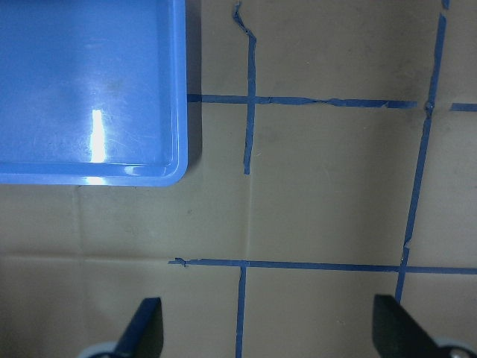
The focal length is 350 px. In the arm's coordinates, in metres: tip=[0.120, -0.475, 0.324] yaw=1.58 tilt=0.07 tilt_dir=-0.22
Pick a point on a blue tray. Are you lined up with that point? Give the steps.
Blue tray: pixel (93, 97)
Going straight down, the gripper lands at: (252, 177)
Gap right in the picture ≈ -0.211 m
Gap up in the picture ≈ 0.114 m
Picture right, in the arm's axes = (cos(yaw), sin(yaw)) = (cos(1.58), sin(1.58)) = (-0.009, 1.000)
Picture up, in the arm's axes = (-sin(yaw), cos(yaw)) = (-1.000, -0.009)
Move = gap right * picture right + gap up * picture up = -0.211 * (-0.009, 1.000) + 0.114 * (-1.000, -0.009) = (-0.112, -0.212) m
Goal = tip + move = (0.120, -0.475) + (-0.112, -0.212) = (0.008, -0.687) m
Distance to move = sqrt((-0.112)^2 + (-0.212)^2) = 0.240 m
Lined up (within 0.02 m)? 0.240 >= 0.02, so no
